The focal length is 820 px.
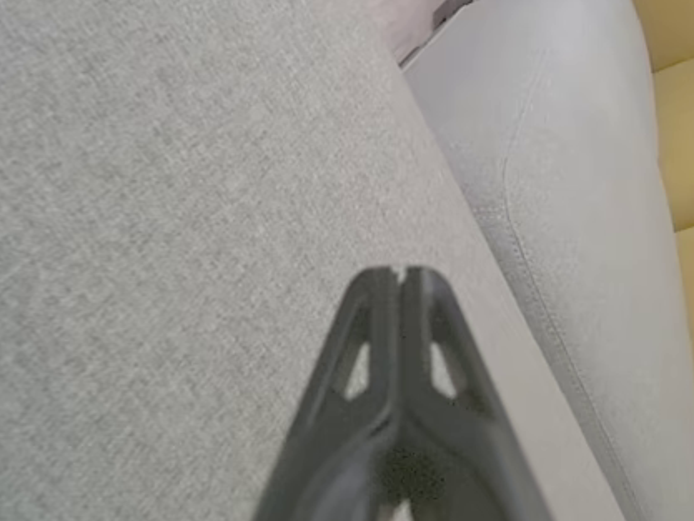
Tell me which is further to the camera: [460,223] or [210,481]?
[460,223]

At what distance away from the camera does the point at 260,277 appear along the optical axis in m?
0.215

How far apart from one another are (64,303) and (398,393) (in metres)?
0.098

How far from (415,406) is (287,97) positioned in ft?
0.634

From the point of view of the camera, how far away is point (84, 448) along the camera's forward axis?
154 mm

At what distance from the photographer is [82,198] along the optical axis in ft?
0.562

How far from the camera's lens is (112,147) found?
18.3 cm

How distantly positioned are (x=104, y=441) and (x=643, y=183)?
44.18 inches

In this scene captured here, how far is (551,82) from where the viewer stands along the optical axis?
92.7cm

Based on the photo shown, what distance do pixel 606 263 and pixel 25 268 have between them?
669 mm

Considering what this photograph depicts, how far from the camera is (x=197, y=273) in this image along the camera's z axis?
193 millimetres

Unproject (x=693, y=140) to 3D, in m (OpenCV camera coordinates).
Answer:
(0.870, -0.302, 1.985)

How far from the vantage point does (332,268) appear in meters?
0.247

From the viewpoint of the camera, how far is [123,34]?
199 millimetres

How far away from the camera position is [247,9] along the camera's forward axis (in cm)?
25.8

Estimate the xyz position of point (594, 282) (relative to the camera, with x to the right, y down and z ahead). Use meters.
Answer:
(0.218, 0.019, 0.703)

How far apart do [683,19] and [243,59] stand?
2.688m

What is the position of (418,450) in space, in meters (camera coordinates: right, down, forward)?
(0.007, 0.018, 0.077)

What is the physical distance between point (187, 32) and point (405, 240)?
11.8 centimetres
